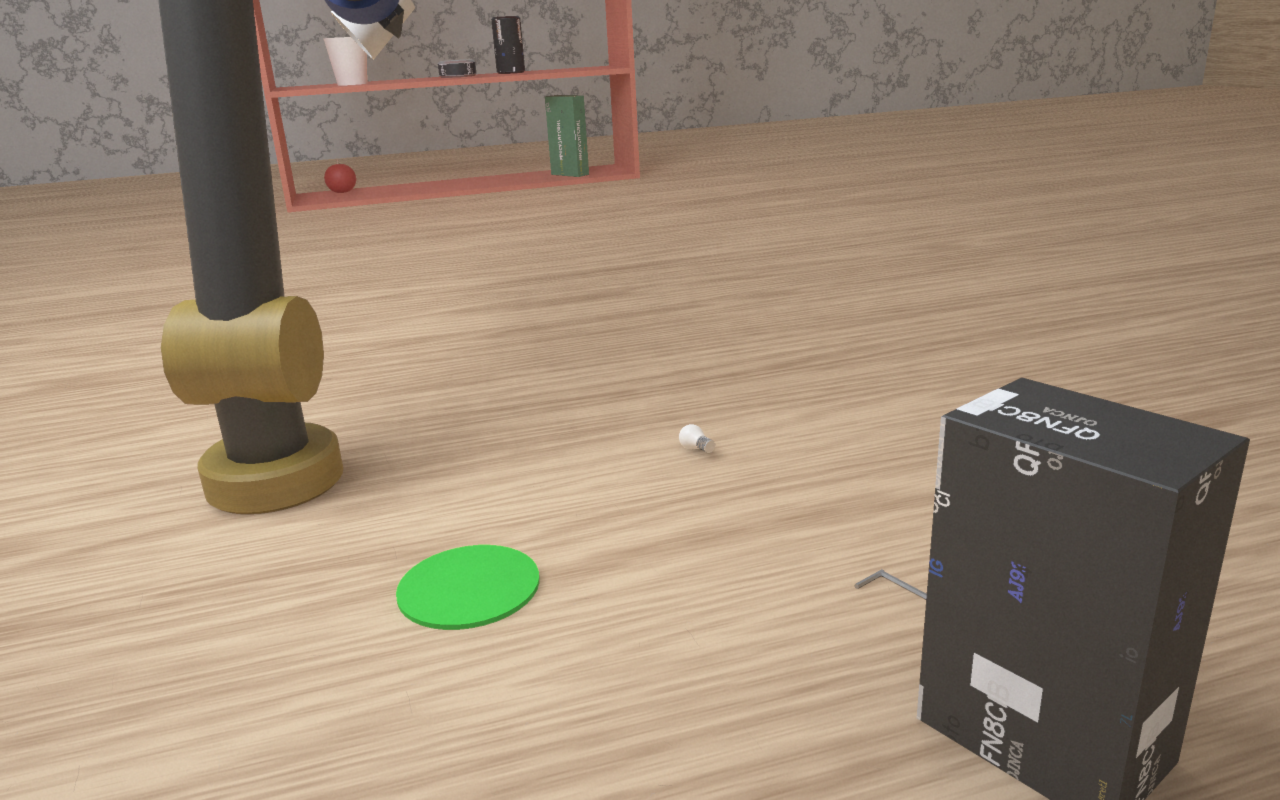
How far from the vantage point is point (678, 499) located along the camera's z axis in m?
0.717

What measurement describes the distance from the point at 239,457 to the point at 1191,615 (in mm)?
652

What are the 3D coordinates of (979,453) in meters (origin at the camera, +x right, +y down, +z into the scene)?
(0.150, 0.024, 0.407)

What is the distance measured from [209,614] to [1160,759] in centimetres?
55.3

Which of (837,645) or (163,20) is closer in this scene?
(837,645)

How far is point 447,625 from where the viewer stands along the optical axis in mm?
574

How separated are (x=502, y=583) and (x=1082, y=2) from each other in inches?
142.21

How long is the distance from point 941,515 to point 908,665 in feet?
0.435

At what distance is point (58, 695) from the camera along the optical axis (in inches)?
21.10

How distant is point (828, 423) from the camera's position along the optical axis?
0.835 m

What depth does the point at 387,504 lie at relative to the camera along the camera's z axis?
0.733 m

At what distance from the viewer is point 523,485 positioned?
75.2cm

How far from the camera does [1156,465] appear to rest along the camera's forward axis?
36.2 centimetres

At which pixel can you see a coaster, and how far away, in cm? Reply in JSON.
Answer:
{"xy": [467, 587], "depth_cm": 61.1}

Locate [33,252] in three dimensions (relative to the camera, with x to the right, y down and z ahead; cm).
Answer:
(-113.9, -27.7, 173.2)

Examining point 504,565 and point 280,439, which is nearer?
point 504,565

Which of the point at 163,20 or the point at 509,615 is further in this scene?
the point at 163,20

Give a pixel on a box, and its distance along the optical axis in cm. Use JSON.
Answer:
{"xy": [1073, 585], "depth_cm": 38.8}

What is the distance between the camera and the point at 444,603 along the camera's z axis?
595mm
